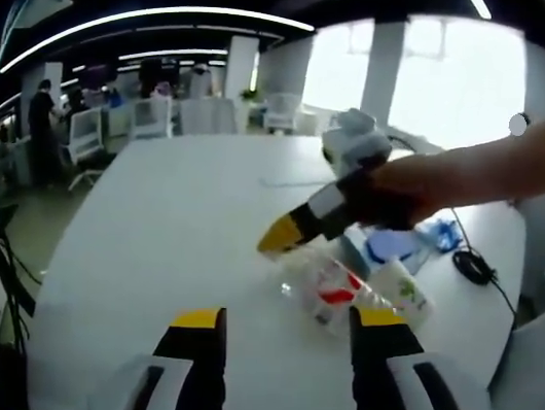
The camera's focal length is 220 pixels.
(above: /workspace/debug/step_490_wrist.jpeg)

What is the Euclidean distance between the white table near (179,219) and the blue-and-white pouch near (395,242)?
386 mm
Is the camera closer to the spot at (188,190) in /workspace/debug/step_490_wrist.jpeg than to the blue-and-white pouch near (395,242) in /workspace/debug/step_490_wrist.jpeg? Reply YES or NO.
NO
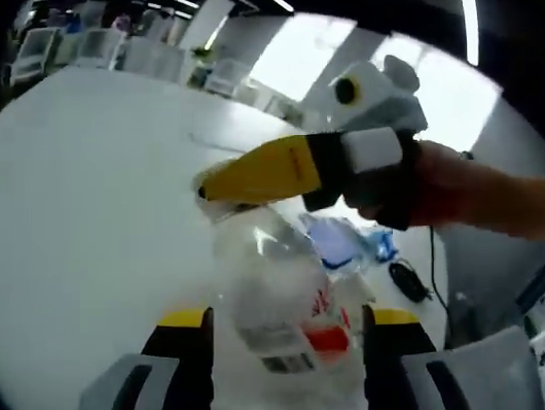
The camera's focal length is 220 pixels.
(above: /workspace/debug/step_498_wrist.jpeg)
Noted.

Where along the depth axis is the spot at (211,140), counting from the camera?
428 mm
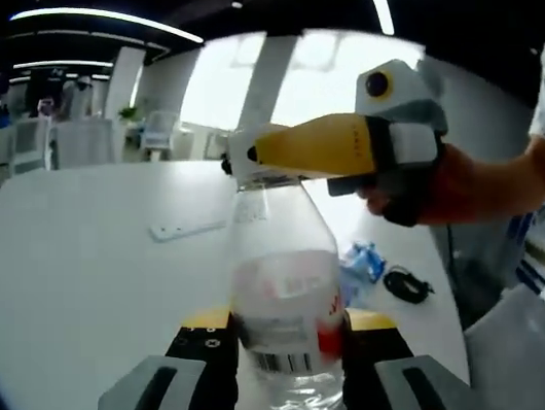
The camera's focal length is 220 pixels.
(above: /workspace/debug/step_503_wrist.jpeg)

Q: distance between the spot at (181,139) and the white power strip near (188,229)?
3082 mm
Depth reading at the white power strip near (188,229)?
420 mm
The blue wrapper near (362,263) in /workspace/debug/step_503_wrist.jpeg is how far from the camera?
400 mm
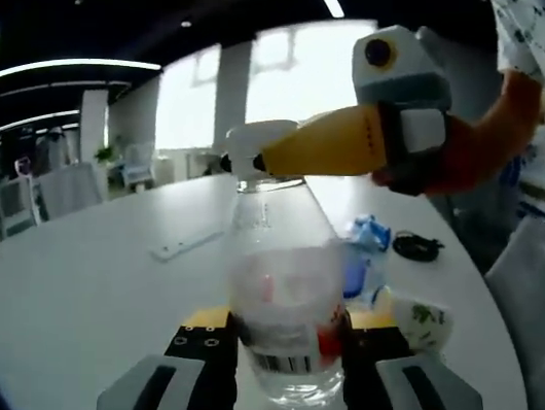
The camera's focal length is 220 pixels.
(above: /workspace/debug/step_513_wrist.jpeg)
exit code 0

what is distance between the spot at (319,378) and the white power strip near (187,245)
370 mm
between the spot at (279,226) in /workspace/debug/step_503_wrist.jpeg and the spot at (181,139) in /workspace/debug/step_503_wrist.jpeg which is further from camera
The spot at (181,139) in /workspace/debug/step_503_wrist.jpeg
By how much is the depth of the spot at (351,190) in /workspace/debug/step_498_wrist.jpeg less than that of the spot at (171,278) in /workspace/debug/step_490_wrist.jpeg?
130 mm
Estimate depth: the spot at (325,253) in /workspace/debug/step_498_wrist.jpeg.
285 mm
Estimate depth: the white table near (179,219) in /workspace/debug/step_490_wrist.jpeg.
355 mm
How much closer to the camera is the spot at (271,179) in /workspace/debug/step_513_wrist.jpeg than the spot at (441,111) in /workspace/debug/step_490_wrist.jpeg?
1701 mm
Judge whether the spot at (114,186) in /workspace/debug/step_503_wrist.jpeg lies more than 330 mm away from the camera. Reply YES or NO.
YES
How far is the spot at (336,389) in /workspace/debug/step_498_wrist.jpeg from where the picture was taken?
135 mm
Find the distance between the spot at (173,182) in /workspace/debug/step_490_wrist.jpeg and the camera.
480 mm
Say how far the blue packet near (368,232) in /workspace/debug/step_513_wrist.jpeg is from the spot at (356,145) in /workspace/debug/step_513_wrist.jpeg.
383 mm
